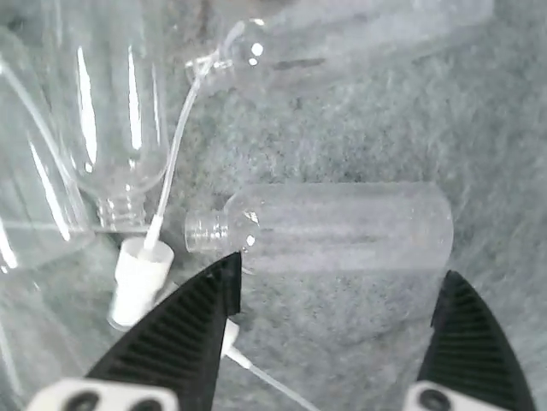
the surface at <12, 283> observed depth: 187 millimetres.
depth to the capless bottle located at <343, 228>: 196 millimetres.
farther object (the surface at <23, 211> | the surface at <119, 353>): The surface at <23, 211>.
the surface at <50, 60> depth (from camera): 166 millimetres.
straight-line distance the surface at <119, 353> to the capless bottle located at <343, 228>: 131 millimetres.
